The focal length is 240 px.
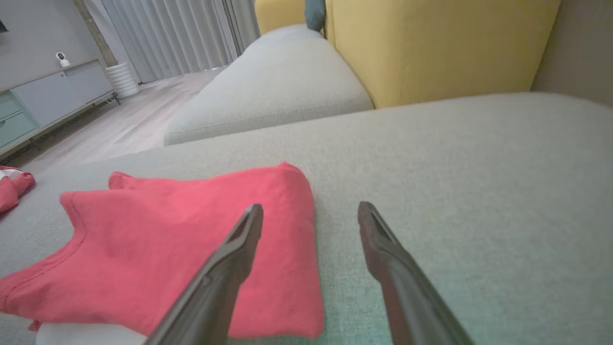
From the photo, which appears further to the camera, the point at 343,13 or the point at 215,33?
the point at 215,33

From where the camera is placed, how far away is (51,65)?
86.45 inches

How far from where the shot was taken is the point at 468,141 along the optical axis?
25.6 cm

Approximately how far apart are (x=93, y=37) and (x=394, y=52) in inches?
145.69

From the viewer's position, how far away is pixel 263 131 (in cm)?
38.7

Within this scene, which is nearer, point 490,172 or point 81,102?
point 490,172

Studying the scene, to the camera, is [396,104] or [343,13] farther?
[343,13]

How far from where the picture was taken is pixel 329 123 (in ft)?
1.18

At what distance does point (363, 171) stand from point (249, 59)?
102.5 cm

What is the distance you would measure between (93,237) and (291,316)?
17.4cm

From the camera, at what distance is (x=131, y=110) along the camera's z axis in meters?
2.29

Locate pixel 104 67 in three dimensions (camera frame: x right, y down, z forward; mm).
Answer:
(-2180, -1340, 2452)

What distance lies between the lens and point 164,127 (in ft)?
5.49

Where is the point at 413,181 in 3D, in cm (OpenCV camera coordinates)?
(9.9, -0.9, 21.8)

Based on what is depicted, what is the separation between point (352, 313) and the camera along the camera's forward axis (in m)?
0.14

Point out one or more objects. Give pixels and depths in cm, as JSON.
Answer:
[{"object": "folded garment", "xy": [167, 234], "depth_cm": 15.6}]

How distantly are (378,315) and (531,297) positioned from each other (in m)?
0.09

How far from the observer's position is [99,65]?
2371 millimetres
